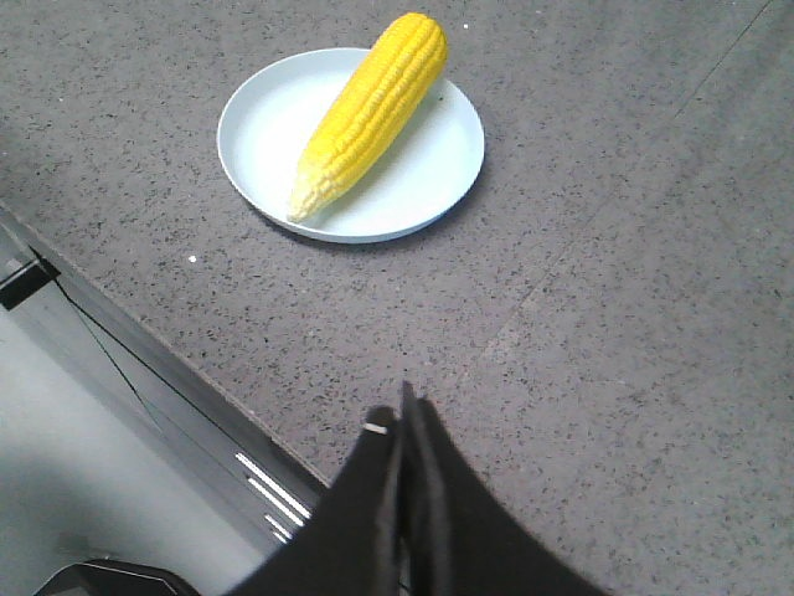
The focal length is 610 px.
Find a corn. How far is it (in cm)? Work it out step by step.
Position in the image: (403, 62)
Endpoints: (335, 102), (393, 141)
Apparent size = √((393 - 335)² + (141 - 102)²) = 70 px
True size ≈ 4.5 cm
Distance from the camera = focal length × true size / apparent size = 610 × 4.5 / 70 = 39.2 cm
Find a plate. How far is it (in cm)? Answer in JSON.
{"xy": [431, 164], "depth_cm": 43.9}
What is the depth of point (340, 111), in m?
0.396
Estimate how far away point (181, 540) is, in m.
1.008
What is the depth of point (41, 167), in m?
0.414
